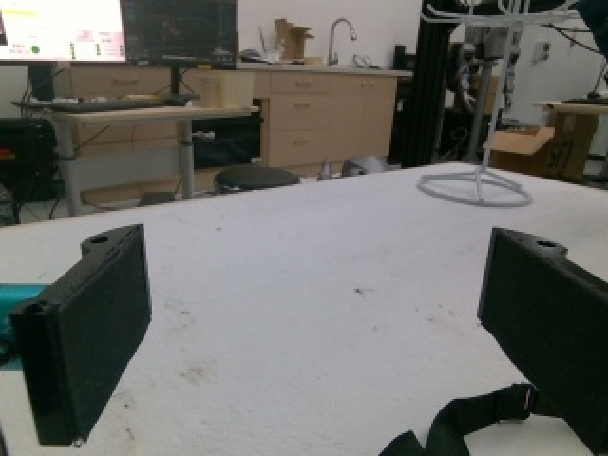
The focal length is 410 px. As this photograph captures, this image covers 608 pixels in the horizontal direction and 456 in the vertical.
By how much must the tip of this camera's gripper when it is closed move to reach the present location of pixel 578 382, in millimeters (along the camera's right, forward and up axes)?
(44, -42, -18)

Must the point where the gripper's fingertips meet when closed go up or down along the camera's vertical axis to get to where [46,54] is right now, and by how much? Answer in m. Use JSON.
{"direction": "up", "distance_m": 0.634}

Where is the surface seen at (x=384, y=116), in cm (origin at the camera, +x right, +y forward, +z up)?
(64.5, 340.4, 90.3)

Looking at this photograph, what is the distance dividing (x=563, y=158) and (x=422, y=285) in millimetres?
2246

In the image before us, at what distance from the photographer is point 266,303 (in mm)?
263

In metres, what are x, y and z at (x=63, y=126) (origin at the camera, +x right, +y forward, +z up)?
(-0.959, 1.569, 0.405)

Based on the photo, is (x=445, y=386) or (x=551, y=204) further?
(x=551, y=204)

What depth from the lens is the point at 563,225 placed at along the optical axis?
1.448 feet

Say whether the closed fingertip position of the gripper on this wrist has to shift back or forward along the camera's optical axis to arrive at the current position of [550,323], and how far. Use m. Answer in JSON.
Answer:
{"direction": "back", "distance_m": 0.035}

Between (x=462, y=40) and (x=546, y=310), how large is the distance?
353.9 cm

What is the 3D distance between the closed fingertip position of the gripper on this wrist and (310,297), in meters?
0.16

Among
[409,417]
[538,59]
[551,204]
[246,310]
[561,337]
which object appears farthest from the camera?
[538,59]

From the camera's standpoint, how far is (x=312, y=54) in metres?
3.28

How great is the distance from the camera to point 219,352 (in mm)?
212

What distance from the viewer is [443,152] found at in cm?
360.5

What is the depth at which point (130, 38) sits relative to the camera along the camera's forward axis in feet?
5.51

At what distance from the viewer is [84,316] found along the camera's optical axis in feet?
0.21

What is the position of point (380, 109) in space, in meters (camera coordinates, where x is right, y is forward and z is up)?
(0.607, 3.360, 0.953)

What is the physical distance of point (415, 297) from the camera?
280 millimetres

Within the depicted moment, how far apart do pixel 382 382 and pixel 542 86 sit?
4.24 meters

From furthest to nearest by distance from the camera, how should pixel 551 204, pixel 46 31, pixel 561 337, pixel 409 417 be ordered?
pixel 46 31, pixel 551 204, pixel 409 417, pixel 561 337

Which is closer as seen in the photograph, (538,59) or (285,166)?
(285,166)

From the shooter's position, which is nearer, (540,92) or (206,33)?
(206,33)

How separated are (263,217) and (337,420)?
266 millimetres

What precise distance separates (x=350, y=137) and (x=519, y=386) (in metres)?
3.21

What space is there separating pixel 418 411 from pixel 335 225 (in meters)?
0.24

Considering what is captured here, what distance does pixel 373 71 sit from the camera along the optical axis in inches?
125.54
